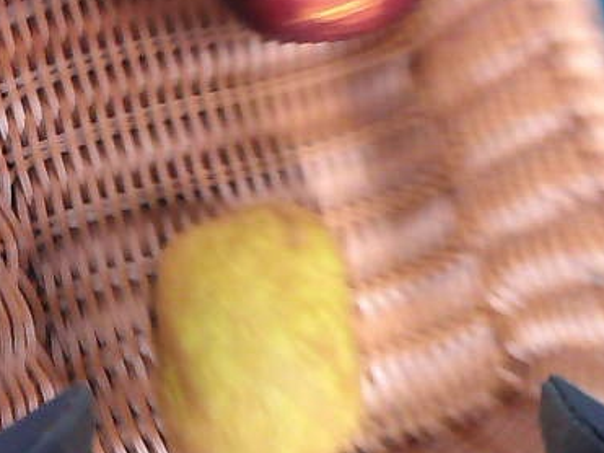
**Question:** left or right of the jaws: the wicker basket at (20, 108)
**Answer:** left

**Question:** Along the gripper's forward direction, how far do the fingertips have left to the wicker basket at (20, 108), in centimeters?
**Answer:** 11.6

